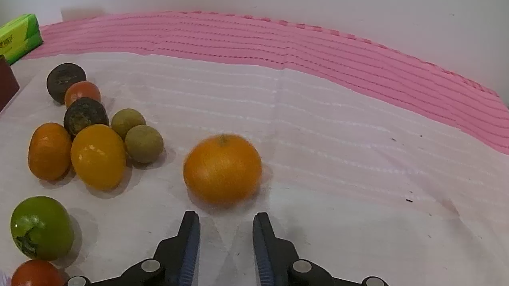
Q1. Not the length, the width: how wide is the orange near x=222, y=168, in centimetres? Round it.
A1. around 4 centimetres

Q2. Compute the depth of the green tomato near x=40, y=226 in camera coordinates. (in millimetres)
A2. around 91 millimetres

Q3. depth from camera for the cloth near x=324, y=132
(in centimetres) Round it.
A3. around 17 centimetres

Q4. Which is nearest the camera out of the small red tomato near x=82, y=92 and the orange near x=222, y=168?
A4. the orange

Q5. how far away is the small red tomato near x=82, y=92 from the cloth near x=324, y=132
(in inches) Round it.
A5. around 7 inches

